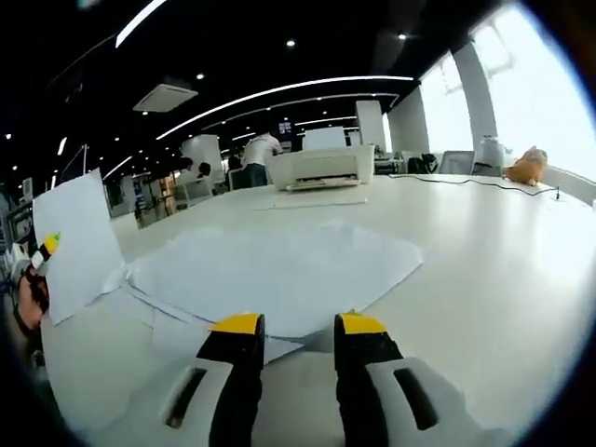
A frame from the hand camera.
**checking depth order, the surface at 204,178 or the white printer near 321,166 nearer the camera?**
Of the white printer near 321,166 and the surface at 204,178, the one nearer the lens is the white printer near 321,166.

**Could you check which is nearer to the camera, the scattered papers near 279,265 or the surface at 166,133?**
Of the scattered papers near 279,265 and the surface at 166,133, the camera is closer to the scattered papers near 279,265.

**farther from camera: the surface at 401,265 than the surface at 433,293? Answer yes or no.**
Yes

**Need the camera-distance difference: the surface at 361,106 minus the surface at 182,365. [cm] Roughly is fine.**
Behind the surface at 182,365, at a greater camera distance, sits the surface at 361,106, by 469 cm.

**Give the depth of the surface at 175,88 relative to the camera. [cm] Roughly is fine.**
The scene depth at the surface at 175,88 is 205 cm.

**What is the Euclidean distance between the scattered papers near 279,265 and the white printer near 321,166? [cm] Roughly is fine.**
A straight line from the scattered papers near 279,265 to the white printer near 321,166 would be 60 cm long.

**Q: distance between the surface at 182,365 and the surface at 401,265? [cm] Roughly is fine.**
The surface at 182,365 and the surface at 401,265 are 21 cm apart.

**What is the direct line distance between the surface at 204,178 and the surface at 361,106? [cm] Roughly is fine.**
The Euclidean distance from the surface at 204,178 to the surface at 361,106 measures 478 cm.

